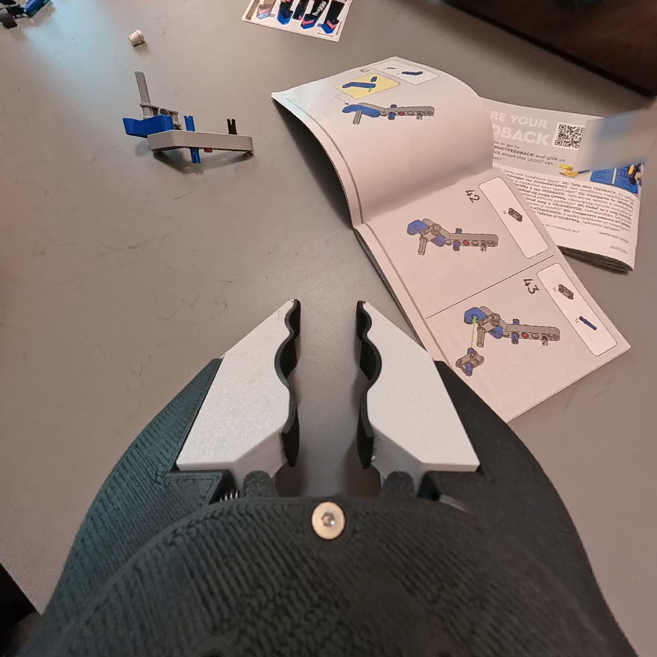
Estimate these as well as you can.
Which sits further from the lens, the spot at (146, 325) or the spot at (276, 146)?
spot at (276, 146)
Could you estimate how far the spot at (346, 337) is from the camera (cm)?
15.2
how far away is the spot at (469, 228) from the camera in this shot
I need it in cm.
16.6
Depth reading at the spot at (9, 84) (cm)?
19.2
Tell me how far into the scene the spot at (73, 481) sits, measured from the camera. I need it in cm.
12.8
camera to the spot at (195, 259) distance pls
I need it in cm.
16.1
